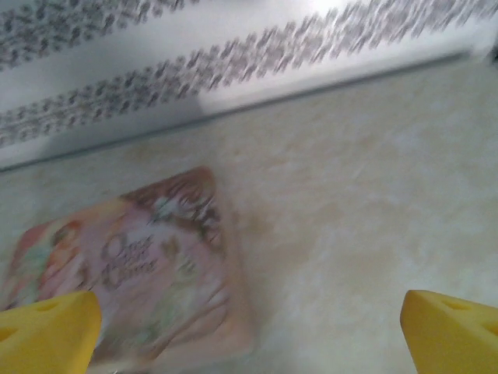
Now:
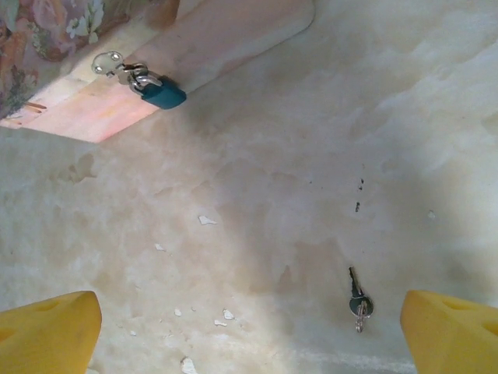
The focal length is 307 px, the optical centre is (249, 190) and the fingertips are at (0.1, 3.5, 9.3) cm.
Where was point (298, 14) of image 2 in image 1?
[246, 347]
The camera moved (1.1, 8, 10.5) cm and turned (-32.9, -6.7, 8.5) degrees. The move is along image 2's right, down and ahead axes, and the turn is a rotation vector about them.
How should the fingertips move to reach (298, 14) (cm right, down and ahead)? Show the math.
Match in image 1: (246, 347)
Lens distortion: small
Without the rotation = (246, 347) rotated by (32.9, 6.7, -8.5) degrees = (290, 156)
Disparity in y = 156 - 14 = 142 px
Pixels from centre = 156 - 190 = -34 px
Depth = (focal length * move down - pixels from centre * move ahead) / disparity = (307 * 8 - (-34) * 10.5) / 142 = (2456 - (-357)) / 142 = 2813 / 142 = 19.8 cm
Right of the camera = (x - centre x) * depth / focal length = (298 - 249) * 19.8 / 307 = 3.2 cm
Down from the camera = (y - centre y) * depth / focal length = (14 - 190) * 19.8 / 307 = -11.4 cm
Offset = (right, down, depth) - fingertips = (3.2, -11.4, 19.8) - (0.1, 3.5, 9.3) = (3.1, -14.9, 10.5) cm
Between the fingers? no
